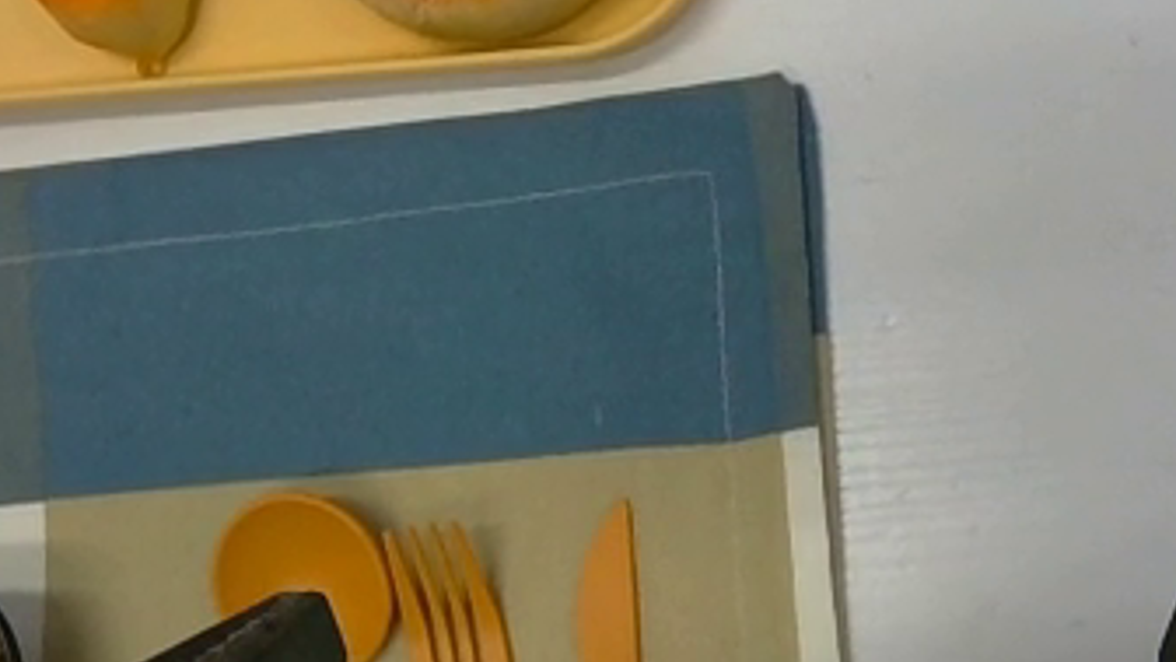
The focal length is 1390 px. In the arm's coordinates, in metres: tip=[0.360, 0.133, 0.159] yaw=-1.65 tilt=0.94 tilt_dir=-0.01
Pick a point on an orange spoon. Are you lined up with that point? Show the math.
Orange spoon: at (288, 541)
Spot straight below the gripper: (823, 587)
Gap right in the picture ≈ -0.119 m
Gap up in the picture ≈ 0.012 m
Picture right, in the arm's axes = (cos(yaw), sin(yaw)) = (cos(-1.65), sin(-1.65)) = (-0.079, -0.997)
Picture up, in the arm's axes = (-sin(yaw), cos(yaw)) = (0.997, -0.079)
Move = gap right × picture right + gap up × picture up = -0.119 × (-0.079, -0.997) + 0.012 × (0.997, -0.079) = (0.021, 0.118) m
Target = tip + move = (0.360, 0.133) + (0.021, 0.118) = (0.381, 0.251) m
Distance to move = √(0.021² + 0.118²) = 0.120 m
Lined up (within 0.02 m)? 0.120 ≥ 0.02, so no
